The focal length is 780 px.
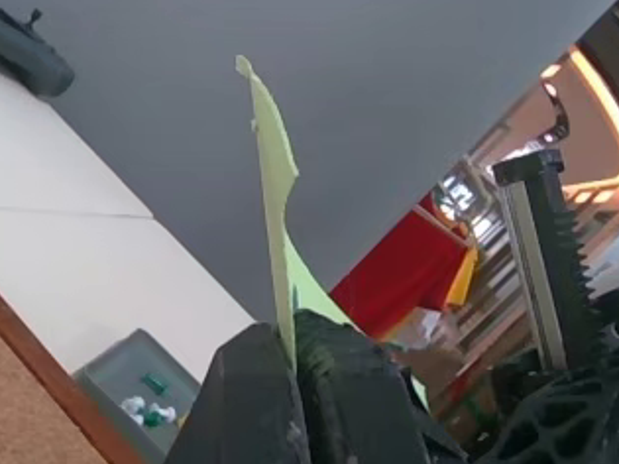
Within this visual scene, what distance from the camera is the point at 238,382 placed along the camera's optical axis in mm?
72

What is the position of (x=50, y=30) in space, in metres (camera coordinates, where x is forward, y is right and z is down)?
(0.845, -0.287, -0.223)

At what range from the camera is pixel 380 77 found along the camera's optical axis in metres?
0.90

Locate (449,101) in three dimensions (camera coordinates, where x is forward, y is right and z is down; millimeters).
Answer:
(918, 156, -147)

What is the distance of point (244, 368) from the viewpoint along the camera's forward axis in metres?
0.07

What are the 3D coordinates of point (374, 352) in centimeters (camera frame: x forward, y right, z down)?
(7.9, 0.6, 1.2)

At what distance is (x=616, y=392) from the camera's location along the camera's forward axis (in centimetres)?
12.2

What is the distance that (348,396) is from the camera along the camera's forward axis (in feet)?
0.23

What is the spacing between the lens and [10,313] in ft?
1.01

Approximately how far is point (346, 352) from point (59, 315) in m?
0.32

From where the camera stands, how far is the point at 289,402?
0.229 feet

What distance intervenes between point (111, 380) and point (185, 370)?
0.07 m

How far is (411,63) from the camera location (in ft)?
2.95

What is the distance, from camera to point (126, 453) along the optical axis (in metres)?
0.29

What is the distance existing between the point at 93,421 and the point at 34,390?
2.7cm
